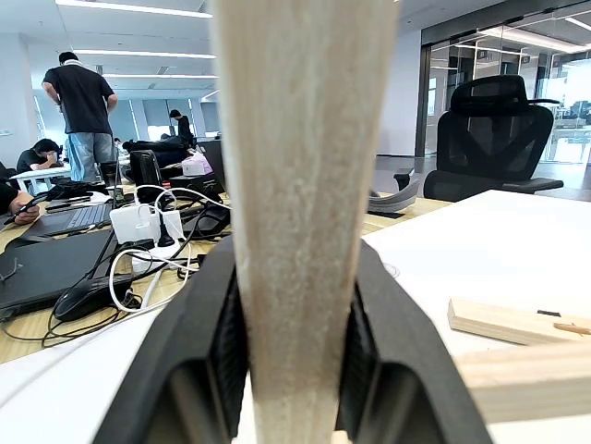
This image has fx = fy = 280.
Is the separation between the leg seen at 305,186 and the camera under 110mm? yes
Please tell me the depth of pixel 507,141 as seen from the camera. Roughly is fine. 1195mm
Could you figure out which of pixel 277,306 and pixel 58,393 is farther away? pixel 58,393
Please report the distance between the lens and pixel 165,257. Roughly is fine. 572mm
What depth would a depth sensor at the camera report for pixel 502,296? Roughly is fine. 385mm
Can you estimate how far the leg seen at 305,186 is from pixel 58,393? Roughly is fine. 394mm
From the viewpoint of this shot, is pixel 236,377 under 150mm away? yes
